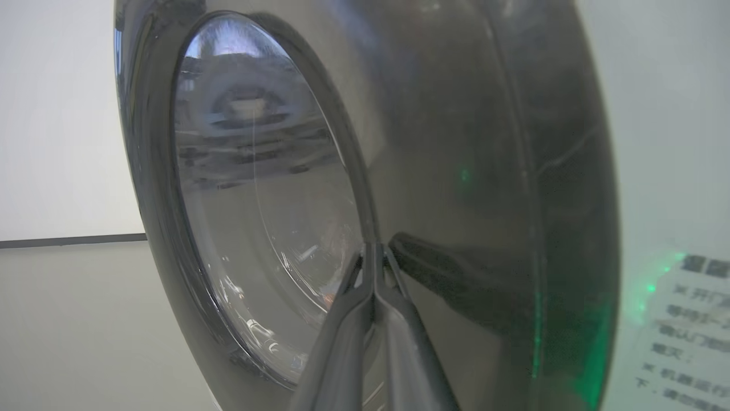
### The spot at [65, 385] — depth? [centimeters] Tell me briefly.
The camera sees the spot at [65, 385] at a depth of 55.8 centimeters.

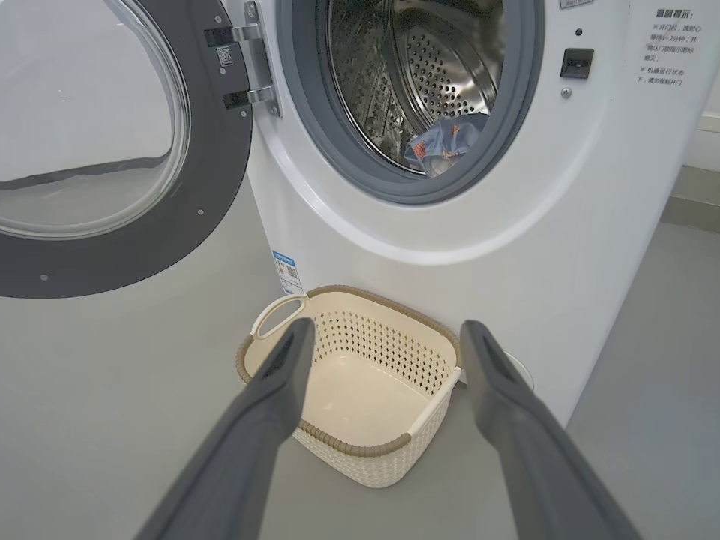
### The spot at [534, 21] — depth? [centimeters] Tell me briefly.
The camera sees the spot at [534, 21] at a depth of 27.6 centimeters.

